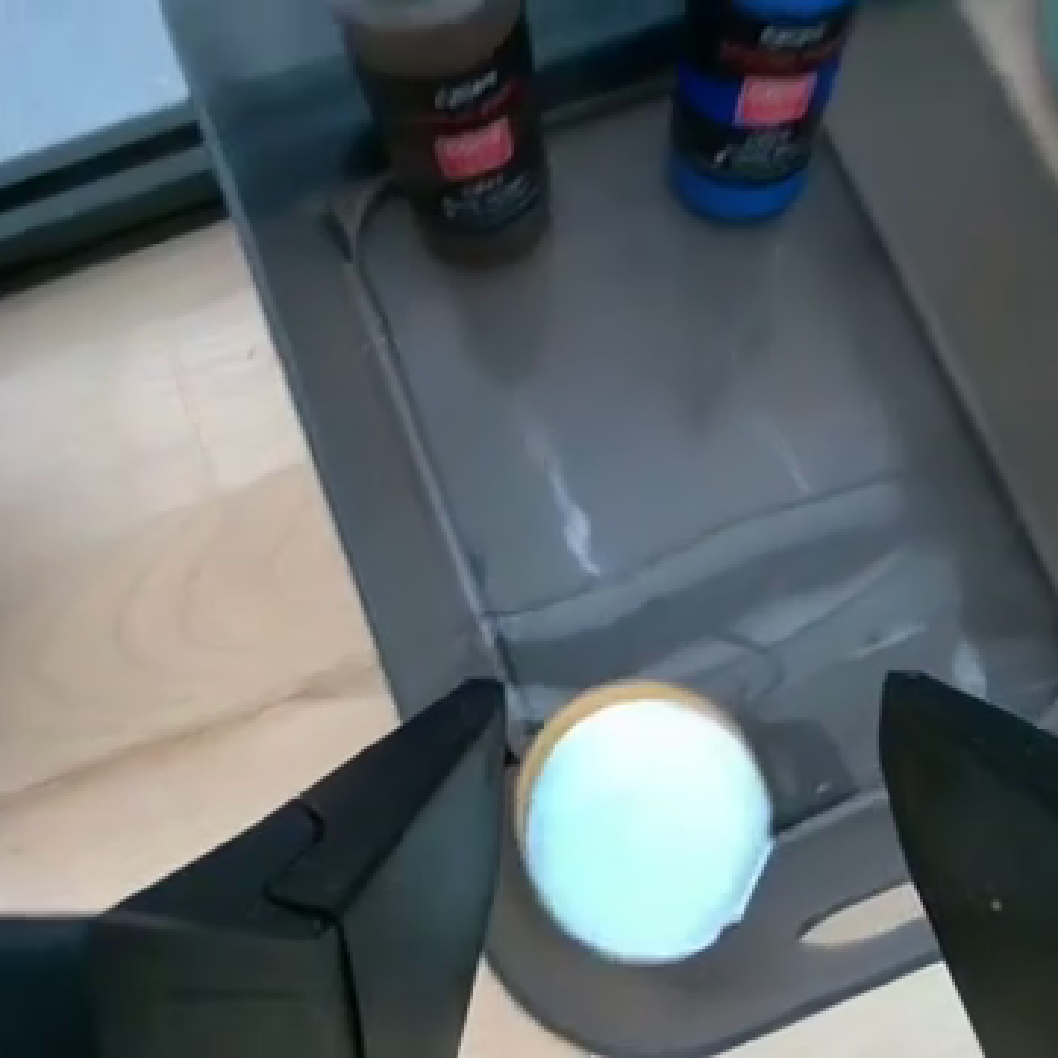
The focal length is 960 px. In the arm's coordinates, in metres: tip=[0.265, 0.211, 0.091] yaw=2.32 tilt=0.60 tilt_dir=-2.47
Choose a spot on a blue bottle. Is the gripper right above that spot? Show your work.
Blue bottle: pixel (762, 107)
Spot straight below the gripper: (625, 743)
Gap right in the image ≈ 0.026 m
Gap up in the image ≈ 0.122 m
Image right, in the arm's axes = (cos(yaw), sin(yaw)) = (cos(2.32), sin(2.32)) = (-0.681, 0.732)
Image up, in the arm's axes = (-sin(yaw), cos(yaw)) = (-0.732, -0.681)
Move = gap right × image right + gap up × image up = 0.026 × (-0.681, 0.732) + 0.122 × (-0.732, -0.681) = (-0.107, -0.064) m
Goal = tip + move = (0.265, 0.211) + (-0.107, -0.064) = (0.158, 0.147) m
Distance to move = √((-0.107)² + (-0.064)²) = 0.125 m
Lined up (within 0.02 m)? 0.125 ≥ 0.02, so no
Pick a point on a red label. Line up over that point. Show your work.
Red label: pixel (480, 151)
Spot straight below the gripper: (625, 743)
Gap right in the image ≈ -0.031 m
Gap up in the image ≈ 0.114 m
Image right, in the arm's axes = (cos(yaw), sin(yaw)) = (cos(2.32), sin(2.32)) = (-0.681, 0.732)
Image up, in the arm's axes = (-sin(yaw), cos(yaw)) = (-0.732, -0.681)
Move = gap right × image right + gap up × image up = -0.031 × (-0.681, 0.732) + 0.114 × (-0.732, -0.681) = (-0.062, -0.100) m
Goal = tip + move = (0.265, 0.211) + (-0.062, -0.100) = (0.203, 0.111) m
Distance to move = √((-0.062)² + (-0.100)²) = 0.118 m
Lined up already (within 0.02 m)? 0.118 ≥ 0.02, so no
